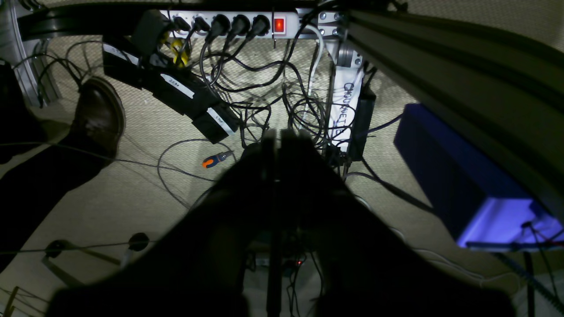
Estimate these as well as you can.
(1) Is the surface at [372, 34] further away from the camera than the surface at [432, 237]? (Y/N)
Solution: N
(2) Is the surface at [210, 166] further away from the camera than the surface at [428, 248]? (Y/N)
Solution: N
(3) Is the surface at [117, 116] further away from the camera than the surface at [117, 252]? (Y/N)
Solution: N
(4) Let me know the depth of the surface at [558, 31]. (in centimeters)
Solution: About 61.0 centimetres
